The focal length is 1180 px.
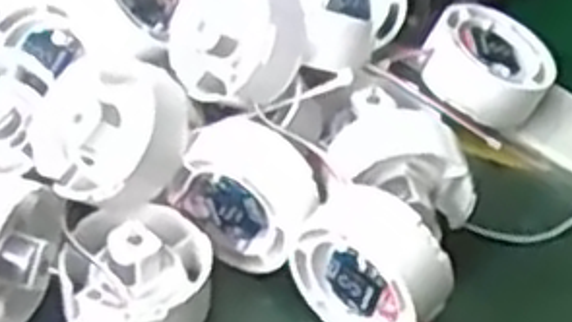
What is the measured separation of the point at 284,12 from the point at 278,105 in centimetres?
3.8

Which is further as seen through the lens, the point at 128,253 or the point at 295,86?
the point at 295,86

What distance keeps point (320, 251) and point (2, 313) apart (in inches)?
4.64

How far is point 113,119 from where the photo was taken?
1.404 ft

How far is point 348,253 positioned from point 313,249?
13 millimetres

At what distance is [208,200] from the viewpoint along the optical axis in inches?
17.52

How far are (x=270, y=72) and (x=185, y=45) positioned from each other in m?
0.04

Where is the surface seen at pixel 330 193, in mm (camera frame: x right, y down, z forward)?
(16, 12, 433)

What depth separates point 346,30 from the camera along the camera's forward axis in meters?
0.47

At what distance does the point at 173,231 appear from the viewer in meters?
0.45

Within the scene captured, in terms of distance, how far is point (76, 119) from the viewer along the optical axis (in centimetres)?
42.6

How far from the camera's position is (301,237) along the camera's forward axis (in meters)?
0.42

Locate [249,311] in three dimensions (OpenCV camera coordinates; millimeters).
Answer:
(-14, 56, 444)

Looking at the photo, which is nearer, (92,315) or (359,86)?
(92,315)

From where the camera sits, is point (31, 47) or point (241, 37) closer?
point (241, 37)

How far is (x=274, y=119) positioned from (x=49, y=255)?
4.20 inches

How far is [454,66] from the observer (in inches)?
20.24

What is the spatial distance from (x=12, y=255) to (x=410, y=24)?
0.714 feet

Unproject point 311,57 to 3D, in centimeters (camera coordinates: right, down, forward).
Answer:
(1.0, -4.1, 46.4)

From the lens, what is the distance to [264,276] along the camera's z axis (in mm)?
450

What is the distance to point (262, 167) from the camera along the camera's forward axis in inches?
17.21
